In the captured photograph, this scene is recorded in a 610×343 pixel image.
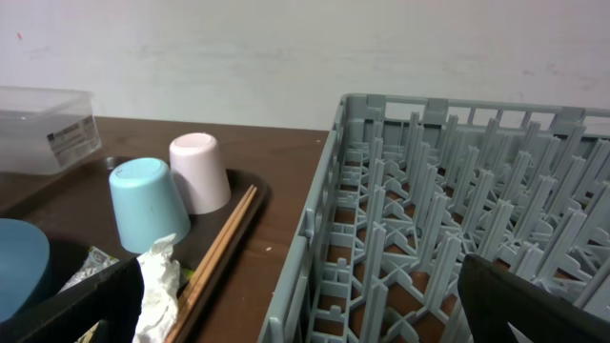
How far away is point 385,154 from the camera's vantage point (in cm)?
49.2

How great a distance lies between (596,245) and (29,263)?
58.1 centimetres

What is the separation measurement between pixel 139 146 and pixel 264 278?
390 mm

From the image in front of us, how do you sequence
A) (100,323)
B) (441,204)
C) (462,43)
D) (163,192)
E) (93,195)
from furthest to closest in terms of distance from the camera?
1. (462,43)
2. (93,195)
3. (163,192)
4. (441,204)
5. (100,323)

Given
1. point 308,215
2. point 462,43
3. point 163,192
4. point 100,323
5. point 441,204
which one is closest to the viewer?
point 100,323

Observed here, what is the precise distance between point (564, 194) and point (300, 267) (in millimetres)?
344

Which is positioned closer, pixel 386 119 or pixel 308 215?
pixel 308 215

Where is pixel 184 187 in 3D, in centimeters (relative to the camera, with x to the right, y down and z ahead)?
(-14.0, 2.0, 36.8)

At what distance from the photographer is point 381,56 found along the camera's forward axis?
54.0 cm

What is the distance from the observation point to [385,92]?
22.35 inches

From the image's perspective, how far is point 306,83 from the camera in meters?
0.583

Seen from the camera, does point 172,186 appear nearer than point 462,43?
Yes

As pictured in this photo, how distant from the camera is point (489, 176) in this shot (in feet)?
1.023

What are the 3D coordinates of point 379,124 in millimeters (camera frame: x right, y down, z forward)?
(116, -69, 462)

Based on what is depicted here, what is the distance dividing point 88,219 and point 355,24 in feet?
1.607

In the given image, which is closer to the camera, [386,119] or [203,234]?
[203,234]

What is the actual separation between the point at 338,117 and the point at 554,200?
0.902 feet

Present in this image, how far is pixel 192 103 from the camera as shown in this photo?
64.1cm

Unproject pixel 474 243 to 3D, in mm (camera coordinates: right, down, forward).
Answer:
(188, 80, 337)

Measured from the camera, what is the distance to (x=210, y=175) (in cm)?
37.2

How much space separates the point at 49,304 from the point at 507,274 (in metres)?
0.111

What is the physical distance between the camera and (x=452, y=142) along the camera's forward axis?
1.510 feet

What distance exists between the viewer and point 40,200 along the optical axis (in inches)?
15.93
